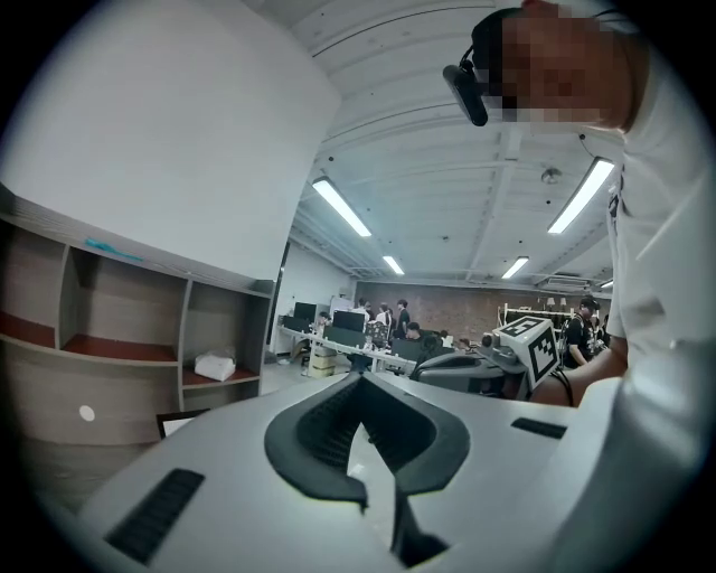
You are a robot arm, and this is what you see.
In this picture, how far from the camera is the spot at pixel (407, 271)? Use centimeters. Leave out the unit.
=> 480.9
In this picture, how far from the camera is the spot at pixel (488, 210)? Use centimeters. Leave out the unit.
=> 184.0
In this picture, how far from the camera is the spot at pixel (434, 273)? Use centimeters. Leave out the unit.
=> 464.3
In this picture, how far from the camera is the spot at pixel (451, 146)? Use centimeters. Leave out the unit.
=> 123.1
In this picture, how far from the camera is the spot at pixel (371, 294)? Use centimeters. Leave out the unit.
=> 556.1
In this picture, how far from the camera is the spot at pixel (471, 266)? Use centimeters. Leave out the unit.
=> 361.0
